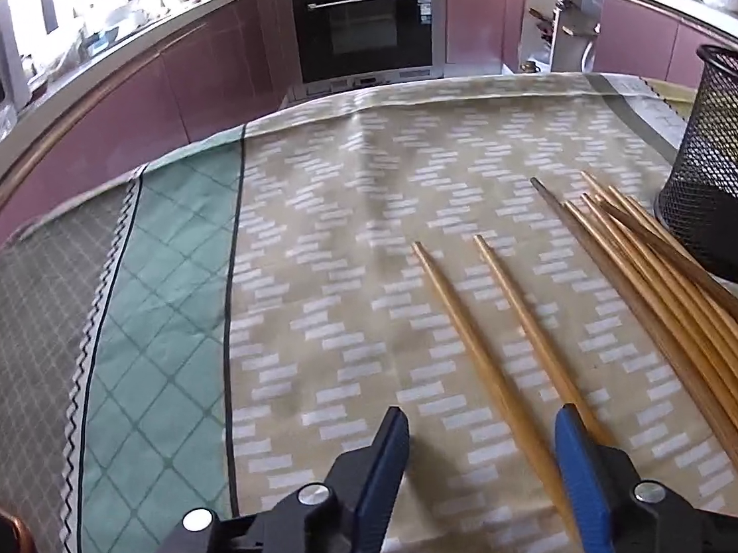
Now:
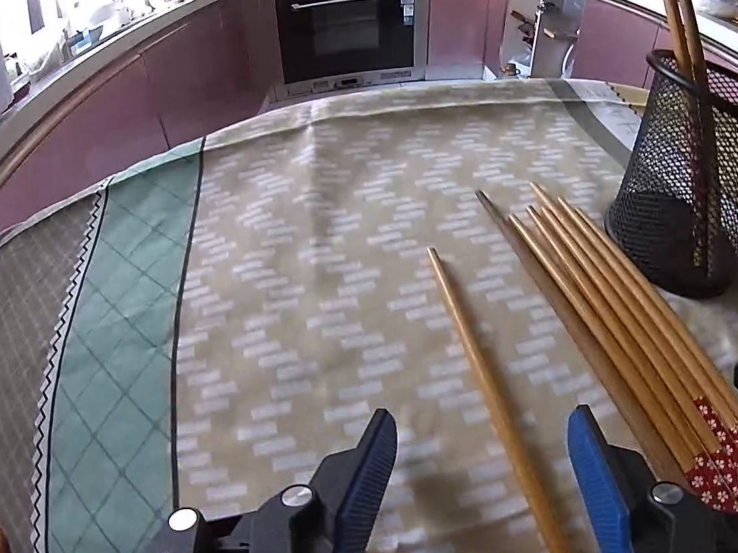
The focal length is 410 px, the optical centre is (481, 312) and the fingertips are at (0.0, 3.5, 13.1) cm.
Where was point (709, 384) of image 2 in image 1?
out of view
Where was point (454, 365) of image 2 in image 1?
[526, 345]
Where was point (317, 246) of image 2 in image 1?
[375, 229]
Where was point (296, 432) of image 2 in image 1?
[367, 414]
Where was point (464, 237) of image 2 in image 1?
[523, 221]
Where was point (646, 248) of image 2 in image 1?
[696, 234]
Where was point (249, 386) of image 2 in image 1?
[312, 369]
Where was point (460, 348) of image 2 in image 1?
[523, 330]
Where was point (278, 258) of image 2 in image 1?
[334, 240]
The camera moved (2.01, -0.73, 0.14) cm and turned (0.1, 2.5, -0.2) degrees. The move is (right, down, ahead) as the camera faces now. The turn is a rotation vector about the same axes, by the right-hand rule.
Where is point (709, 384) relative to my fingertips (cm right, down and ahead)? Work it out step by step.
In image 1: out of view, so can't triangulate
Depth ≈ 14.6 cm
Right of the camera ≈ 9.3 cm
Down from the camera ≈ 2.9 cm
Offset = (right, down, depth) - fingertips = (9.3, 2.9, 14.6) - (0.0, 3.5, 13.1) = (9.3, -0.6, 1.5) cm
Between the fingers? no
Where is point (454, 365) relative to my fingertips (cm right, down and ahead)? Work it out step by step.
In image 1: (526, 345)
Lens distortion: small
Without the rotation = (526, 345) rotated by (-0.1, -2.5, 0.2) degrees = (508, 346)
Disparity in x = 508 - 454 = 54 px
Pixels from centre = 508 - 481 = 27 px
Depth = (focal length × move right - pixels from centre × move ahead) / disparity = (410 × 2.01 - 27 × 0.14) / 54 = (824.1 - 3.78) / 54 = 820.32 / 54 = 15.2 cm
Right of the camera = (x - centre x) × depth / focal length = (454 - 481) × 15.2 / 410 = -1.0 cm
Down from the camera = (y - centre y) × depth / focal length = (365 - 312) × 15.2 / 410 = 2.0 cm
Offset = (right, down, depth) - fingertips = (-1.0, 2.0, 15.2) - (0.0, 3.5, 13.1) = (-1.0, -1.5, 2.1) cm
Between the fingers? no
